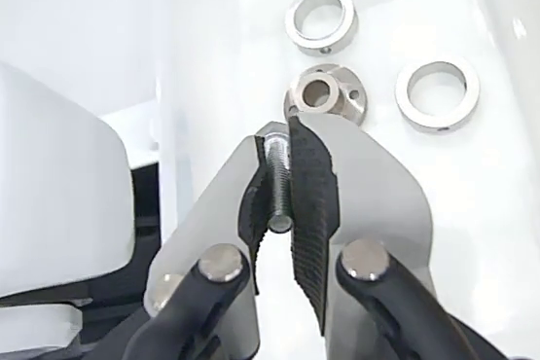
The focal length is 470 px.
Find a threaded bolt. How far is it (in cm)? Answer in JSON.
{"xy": [275, 142], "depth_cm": 12.8}
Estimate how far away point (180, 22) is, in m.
0.377
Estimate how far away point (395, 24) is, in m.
0.317
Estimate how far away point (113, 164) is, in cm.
41.7
